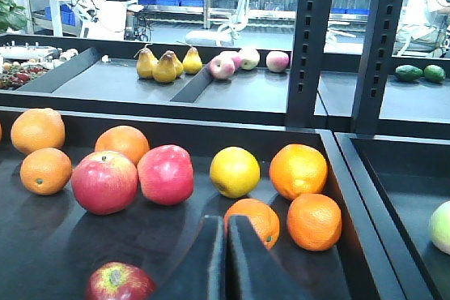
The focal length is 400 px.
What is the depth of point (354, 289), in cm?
47.3
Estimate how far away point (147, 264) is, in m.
0.515
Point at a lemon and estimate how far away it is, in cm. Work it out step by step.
Pixel: (235, 172)
Opposite edges: (221, 151), (248, 192)
Size in the image = √((248 - 221)² + (192 - 151)²) = 49 px
Actual size ≈ 8.0 cm
Depth = focal length × actual size / size in the image = 400 × 8.0 / 49 = 65.3 cm
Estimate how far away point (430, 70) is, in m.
1.417
